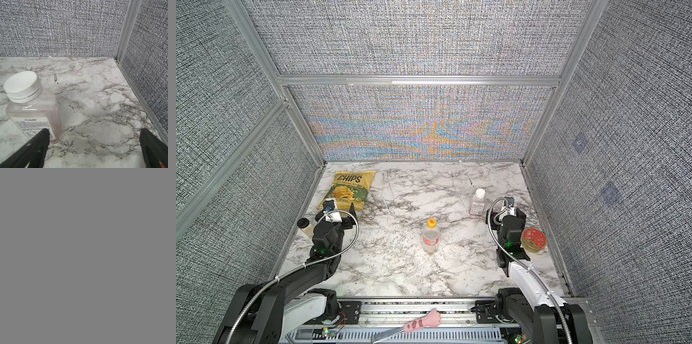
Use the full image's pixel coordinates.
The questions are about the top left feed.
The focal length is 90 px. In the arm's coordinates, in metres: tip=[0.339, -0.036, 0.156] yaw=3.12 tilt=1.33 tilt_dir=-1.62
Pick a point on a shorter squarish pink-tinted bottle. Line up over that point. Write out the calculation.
Shorter squarish pink-tinted bottle: pixel (33, 115)
Where the gripper would land: (88, 167)
Offset right in the picture ≈ -0.089 m
Offset up in the picture ≈ 0.034 m
Picture right, in the arm's axes = (cos(yaw), sin(yaw)) = (cos(3.12), sin(3.12)) = (-1.000, 0.022)
Picture up, in the arm's axes = (-sin(yaw), cos(yaw)) = (-0.022, -1.000)
Move = offset right × picture right + offset up × picture up = -0.089 × (-1.000, 0.022) + 0.034 × (-0.022, -1.000) = (0.088, -0.036) m
Target = tip + move = (0.339, -0.036) + (0.088, -0.036) = (0.427, -0.072) m
Length of the move = √(0.088² + (-0.036)²) = 0.095 m
Lined up before moving (within 0.02 m)? 0.095 ≥ 0.02, so no
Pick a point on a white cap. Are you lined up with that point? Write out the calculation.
White cap: pixel (22, 84)
Where the gripper would land: (88, 167)
Offset right in the picture ≈ -0.098 m
Offset up in the picture ≈ 0.050 m
Picture right, in the arm's axes = (cos(yaw), sin(yaw)) = (cos(3.12), sin(3.12)) = (-1.000, 0.022)
Picture up, in the arm's axes = (-sin(yaw), cos(yaw)) = (-0.022, -1.000)
Move = offset right × picture right + offset up × picture up = -0.098 × (-1.000, 0.022) + 0.050 × (-0.022, -1.000) = (0.097, -0.052) m
Target = tip + move = (0.339, -0.036) + (0.097, -0.052) = (0.436, -0.088) m
Length of the move = √(0.097² + (-0.052)²) = 0.110 m
Lined up (within 0.02 m)? 0.110 ≥ 0.02, so no
